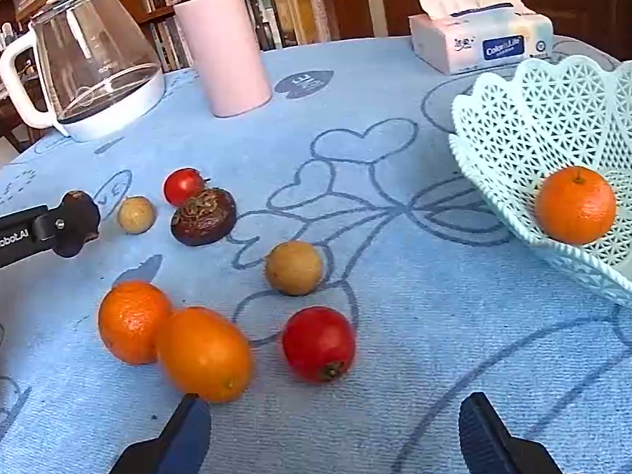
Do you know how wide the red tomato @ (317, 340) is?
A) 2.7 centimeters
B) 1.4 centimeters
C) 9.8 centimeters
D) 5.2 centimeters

A) 2.7 centimeters

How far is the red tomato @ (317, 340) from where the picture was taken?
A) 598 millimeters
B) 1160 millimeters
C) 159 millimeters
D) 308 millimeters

C) 159 millimeters

